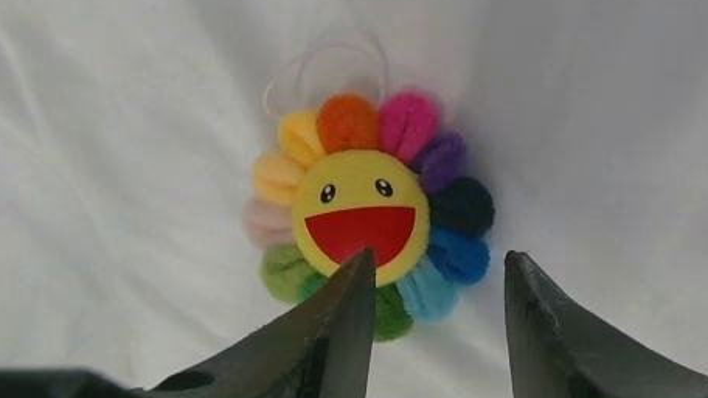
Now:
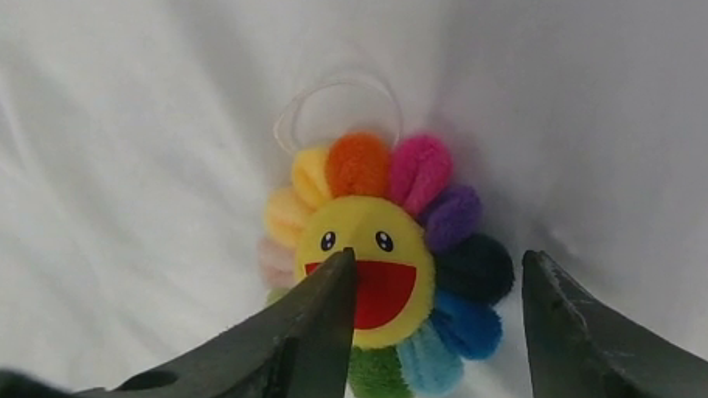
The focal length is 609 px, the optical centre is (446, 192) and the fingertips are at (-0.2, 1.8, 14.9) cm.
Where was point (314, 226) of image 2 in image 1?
[310, 181]
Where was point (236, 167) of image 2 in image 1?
[236, 129]
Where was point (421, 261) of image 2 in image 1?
[419, 202]
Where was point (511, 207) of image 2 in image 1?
[492, 150]
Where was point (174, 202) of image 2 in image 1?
[178, 165]
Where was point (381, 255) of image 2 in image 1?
[382, 201]
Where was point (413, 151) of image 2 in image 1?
[403, 106]
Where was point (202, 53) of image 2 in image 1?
[206, 24]
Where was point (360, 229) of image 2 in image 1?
[360, 179]
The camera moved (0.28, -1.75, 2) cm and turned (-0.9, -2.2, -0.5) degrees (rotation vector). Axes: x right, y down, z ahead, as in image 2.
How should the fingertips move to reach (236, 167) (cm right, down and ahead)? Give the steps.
Match in image 1: (236, 129)
Lens distortion: small
Corrected for the turn = (236, 129) rotated by (0.9, 2.2, 0.5) degrees = (262, 118)
Parallax in y = 118 − 167 = -49 px
Pixels from centre = 118 − 192 = -74 px
Depth = (focal length × move down − pixels from centre × move ahead) ÷ parallax = (609 × (-1.75) − (-74) × 2) ÷ (-49) = (-1065.75 − (-148)) ÷ (-49) = -917.75 ÷ (-49) = 18.7 cm
Right of the camera = (x − centre x) × depth ÷ focal length = (236 − 446) × 18.7 ÷ 609 = -6.4 cm
Down from the camera = (y − centre y) × depth ÷ focal length = (167 − 192) × 18.7 ÷ 609 = -0.8 cm
From the fingertips = (right, down, depth) − fingertips = (-6.4, -0.8, 18.7) − (-0.2, 1.8, 14.9) = (-6.2, -2.6, 3.8) cm
Would closing now pinch that exact spot? no
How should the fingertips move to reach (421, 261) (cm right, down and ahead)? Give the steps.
Match in image 1: (419, 202)
Lens distortion: small
Corrected for the turn = (419, 202) rotated by (0.9, 2.2, 0.5) degrees = (442, 192)
Parallax in y = 192 − 261 = -69 px
Pixels from centre = 192 − 192 = 0 px
Depth = (focal length × move down − pixels from centre × move ahead) ÷ parallax = (609 × (-1.75) − 0 × 2) ÷ (-69) = (-1065.75 − 0) ÷ (-69) = -1065.75 ÷ (-69) = 15.4 cm
Right of the camera = (x − centre x) × depth ÷ focal length = (421 − 446) × 15.4 ÷ 609 = -0.6 cm
Down from the camera = (y − centre y) × depth ÷ focal length = (261 − 192) × 15.4 ÷ 609 = 1.7 cm
From the fingertips = (right, down, depth) − fingertips = (-0.6, 1.7, 15.4) − (-0.2, 1.8, 14.9) = (-0.4, -0.1, 0.5) cm
Would closing now pinch that exact spot? yes
